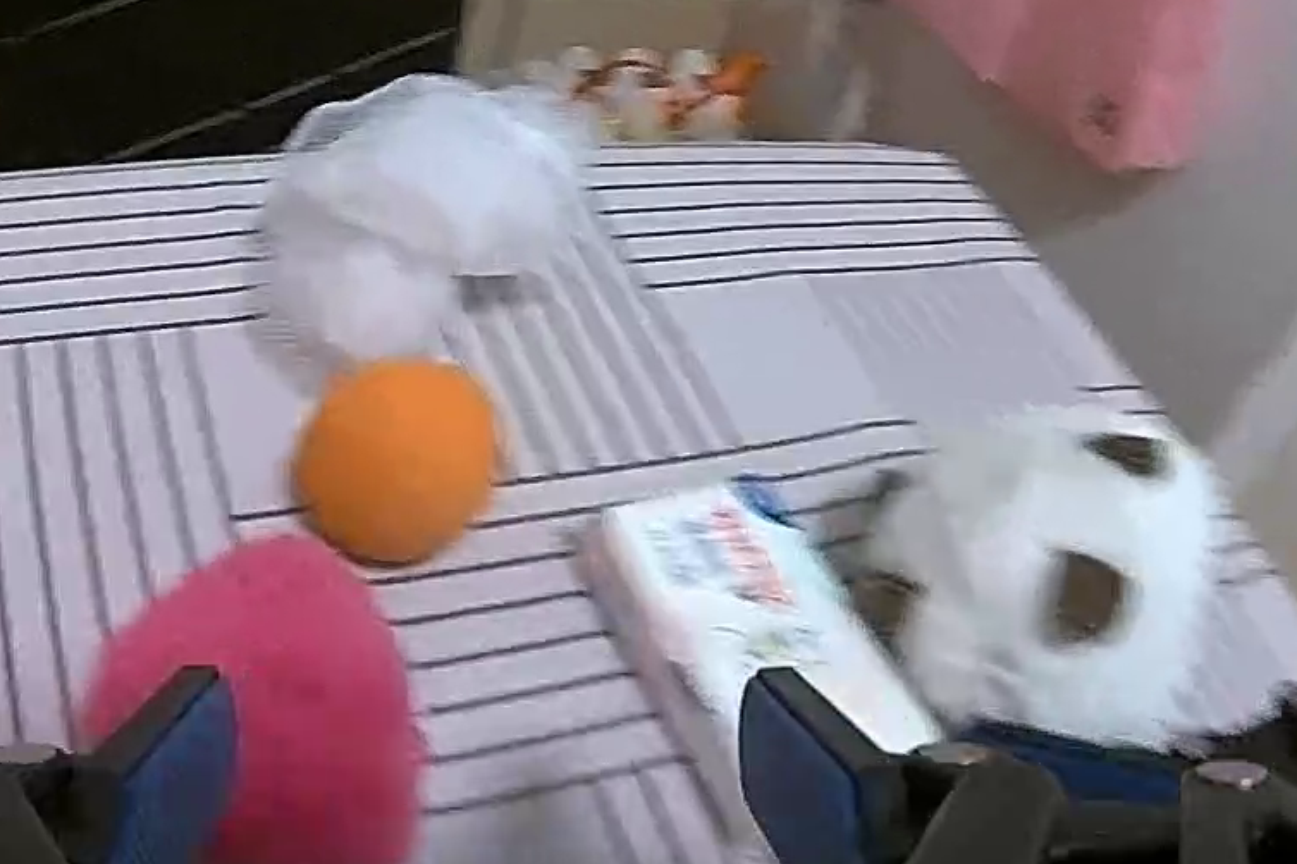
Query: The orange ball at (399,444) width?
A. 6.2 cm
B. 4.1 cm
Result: B
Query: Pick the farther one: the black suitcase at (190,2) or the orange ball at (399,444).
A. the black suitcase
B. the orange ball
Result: A
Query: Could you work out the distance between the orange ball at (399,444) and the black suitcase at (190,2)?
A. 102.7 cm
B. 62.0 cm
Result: B
